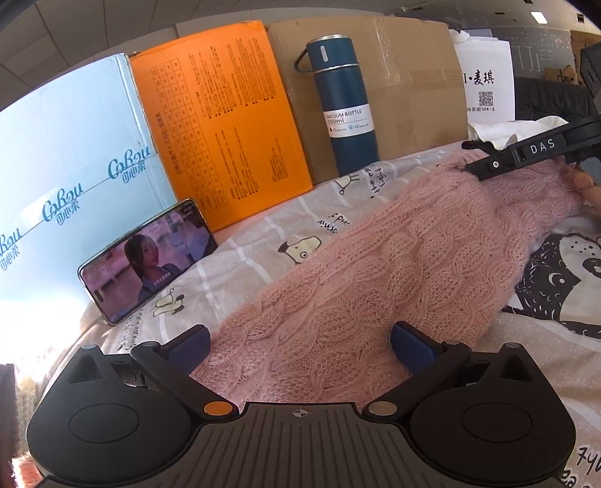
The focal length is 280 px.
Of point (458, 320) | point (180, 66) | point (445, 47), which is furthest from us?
point (445, 47)

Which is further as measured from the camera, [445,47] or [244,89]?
[445,47]

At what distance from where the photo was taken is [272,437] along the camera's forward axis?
0.158ft

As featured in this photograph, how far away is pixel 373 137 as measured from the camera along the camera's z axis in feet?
1.159

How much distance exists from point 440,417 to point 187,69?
40.4 centimetres

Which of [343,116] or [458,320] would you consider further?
[343,116]

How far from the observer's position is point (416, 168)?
0.301 metres

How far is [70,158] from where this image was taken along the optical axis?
19.7cm

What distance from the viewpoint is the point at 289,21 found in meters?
0.308

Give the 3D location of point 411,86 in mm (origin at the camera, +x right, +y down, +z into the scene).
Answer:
(202, -313, 413)

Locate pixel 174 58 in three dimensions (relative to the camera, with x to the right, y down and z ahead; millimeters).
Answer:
(-163, -258, 266)

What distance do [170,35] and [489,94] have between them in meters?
3.989

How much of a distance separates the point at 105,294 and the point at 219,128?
0.248 m

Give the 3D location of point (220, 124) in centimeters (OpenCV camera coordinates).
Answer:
(-10.6, -17.7, 33.0)

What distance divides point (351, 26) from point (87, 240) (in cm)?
48.5

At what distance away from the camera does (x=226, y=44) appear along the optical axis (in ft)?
0.934

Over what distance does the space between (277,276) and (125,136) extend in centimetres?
22.2

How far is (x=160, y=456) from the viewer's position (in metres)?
0.040

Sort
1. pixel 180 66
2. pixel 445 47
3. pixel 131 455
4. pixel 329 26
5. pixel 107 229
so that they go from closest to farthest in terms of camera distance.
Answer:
pixel 131 455
pixel 107 229
pixel 180 66
pixel 329 26
pixel 445 47

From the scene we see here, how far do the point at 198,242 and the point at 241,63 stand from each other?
24.6 centimetres

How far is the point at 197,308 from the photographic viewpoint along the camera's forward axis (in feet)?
0.677

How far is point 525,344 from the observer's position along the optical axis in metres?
0.100

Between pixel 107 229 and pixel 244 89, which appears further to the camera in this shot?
pixel 244 89
